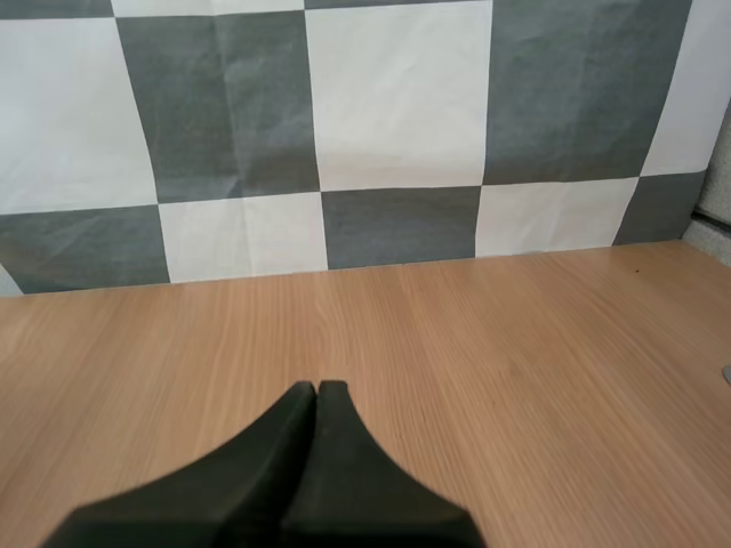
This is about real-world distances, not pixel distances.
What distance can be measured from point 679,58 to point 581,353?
27.3cm

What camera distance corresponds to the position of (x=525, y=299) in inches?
15.80

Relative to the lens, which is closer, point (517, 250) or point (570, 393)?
point (570, 393)

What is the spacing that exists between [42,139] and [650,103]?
0.544 meters

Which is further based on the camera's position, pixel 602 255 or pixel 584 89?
pixel 602 255

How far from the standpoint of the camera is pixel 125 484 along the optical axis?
24.9cm

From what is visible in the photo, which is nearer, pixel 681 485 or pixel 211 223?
pixel 681 485

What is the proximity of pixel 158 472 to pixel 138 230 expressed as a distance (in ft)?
0.822

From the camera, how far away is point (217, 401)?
0.995ft

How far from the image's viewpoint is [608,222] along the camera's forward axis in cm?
46.1

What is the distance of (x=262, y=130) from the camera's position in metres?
0.404

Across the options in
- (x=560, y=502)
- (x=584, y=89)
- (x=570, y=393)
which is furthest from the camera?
(x=584, y=89)

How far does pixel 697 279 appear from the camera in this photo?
0.422 metres

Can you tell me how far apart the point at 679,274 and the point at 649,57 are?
0.669 ft

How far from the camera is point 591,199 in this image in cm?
44.2

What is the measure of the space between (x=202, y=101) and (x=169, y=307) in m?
0.188

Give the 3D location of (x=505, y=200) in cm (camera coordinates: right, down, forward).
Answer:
(13.6, -7.8, 43.7)

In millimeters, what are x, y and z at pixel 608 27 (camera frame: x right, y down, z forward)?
(201, -210, 367)

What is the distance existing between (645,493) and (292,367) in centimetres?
23.4

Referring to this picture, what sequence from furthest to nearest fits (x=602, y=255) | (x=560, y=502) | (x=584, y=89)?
(x=602, y=255) → (x=584, y=89) → (x=560, y=502)

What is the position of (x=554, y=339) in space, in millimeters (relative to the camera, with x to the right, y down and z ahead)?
(149, 49, 353)

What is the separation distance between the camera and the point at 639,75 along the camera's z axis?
38.4 cm

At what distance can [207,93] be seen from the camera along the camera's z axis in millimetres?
388
